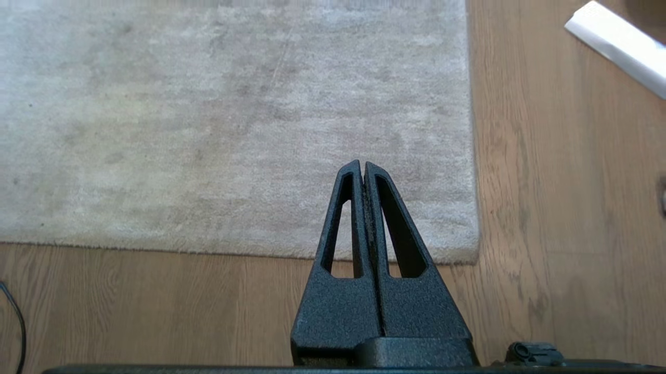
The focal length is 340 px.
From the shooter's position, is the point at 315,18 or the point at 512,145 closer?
the point at 512,145

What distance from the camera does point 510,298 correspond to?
2.196 feet

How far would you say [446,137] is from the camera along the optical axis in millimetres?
755

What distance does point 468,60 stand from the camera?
808mm

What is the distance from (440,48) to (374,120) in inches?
9.96

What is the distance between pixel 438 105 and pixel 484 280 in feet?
1.295

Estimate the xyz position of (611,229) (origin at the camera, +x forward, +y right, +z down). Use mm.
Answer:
(696, 577, 77)

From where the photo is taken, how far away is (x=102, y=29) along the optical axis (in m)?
0.857

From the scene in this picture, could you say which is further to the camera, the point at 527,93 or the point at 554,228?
the point at 527,93

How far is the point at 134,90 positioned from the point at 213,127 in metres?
0.225

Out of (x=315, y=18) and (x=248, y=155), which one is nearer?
(x=248, y=155)

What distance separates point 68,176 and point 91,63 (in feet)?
0.962

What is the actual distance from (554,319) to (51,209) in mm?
1078

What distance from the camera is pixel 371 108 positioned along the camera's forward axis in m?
0.779

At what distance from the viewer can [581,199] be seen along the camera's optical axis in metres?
0.715

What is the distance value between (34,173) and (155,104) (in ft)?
1.010

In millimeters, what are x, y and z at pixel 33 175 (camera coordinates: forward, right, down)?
(761, -681, -39)

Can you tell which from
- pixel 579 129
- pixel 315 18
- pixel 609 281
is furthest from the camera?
pixel 315 18

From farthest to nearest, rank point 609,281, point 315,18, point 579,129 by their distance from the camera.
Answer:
point 315,18, point 579,129, point 609,281

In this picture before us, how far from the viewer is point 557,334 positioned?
648mm

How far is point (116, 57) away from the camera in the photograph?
32.87 inches

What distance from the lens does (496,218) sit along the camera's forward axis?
71.2 centimetres

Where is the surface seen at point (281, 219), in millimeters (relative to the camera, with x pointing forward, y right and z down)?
(719, -111, 59)
